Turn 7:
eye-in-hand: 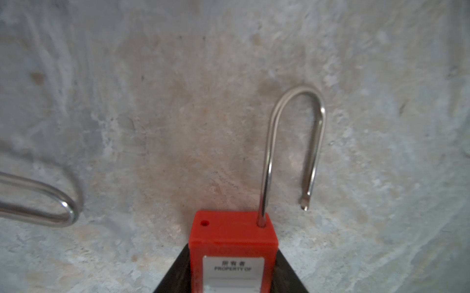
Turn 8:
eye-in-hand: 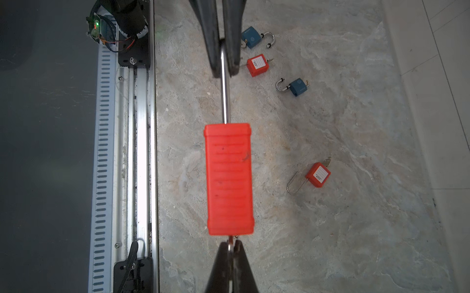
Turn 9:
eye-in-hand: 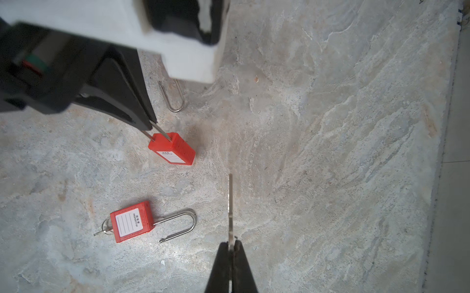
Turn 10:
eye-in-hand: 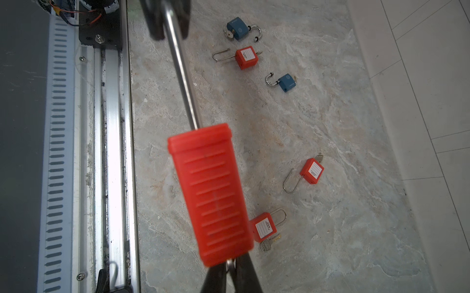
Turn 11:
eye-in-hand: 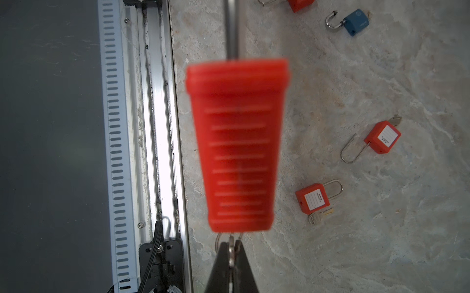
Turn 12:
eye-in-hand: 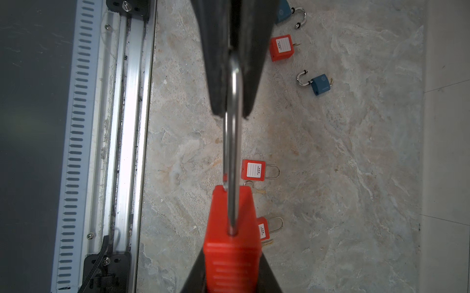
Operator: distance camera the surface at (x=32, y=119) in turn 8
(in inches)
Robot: 14.1 in.
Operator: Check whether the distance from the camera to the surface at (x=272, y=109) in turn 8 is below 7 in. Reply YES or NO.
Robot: NO.
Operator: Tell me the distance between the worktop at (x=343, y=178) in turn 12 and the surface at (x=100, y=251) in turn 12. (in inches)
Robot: 21.2 in.
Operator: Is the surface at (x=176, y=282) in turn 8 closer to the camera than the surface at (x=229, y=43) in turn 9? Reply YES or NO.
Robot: NO.
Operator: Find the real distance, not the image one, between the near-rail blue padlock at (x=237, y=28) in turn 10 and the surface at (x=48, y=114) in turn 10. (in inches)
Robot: 16.9 in.
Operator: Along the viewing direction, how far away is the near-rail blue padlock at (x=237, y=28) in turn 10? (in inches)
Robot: 16.4 in.
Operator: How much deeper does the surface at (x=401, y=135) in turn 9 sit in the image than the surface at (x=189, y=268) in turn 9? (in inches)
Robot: 1.9 in.
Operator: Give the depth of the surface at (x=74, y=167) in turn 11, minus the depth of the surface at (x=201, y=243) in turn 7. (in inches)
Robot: 8.7 in.
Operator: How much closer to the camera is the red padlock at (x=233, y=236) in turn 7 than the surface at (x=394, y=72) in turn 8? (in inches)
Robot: 17.0 in.
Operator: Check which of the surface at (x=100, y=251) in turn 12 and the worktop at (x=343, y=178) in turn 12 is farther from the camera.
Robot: The worktop at (x=343, y=178) in turn 12.
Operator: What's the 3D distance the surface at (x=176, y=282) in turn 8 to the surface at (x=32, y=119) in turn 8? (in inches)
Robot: 18.0 in.
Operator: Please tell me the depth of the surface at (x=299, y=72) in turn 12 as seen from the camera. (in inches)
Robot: 15.2 in.
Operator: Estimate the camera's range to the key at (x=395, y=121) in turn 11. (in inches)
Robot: 13.1 in.
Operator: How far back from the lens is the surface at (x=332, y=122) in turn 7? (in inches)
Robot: 3.1 in.
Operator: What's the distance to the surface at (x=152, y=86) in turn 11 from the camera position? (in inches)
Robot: 12.4 in.
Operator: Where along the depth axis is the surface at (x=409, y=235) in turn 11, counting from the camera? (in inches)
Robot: 12.6 in.
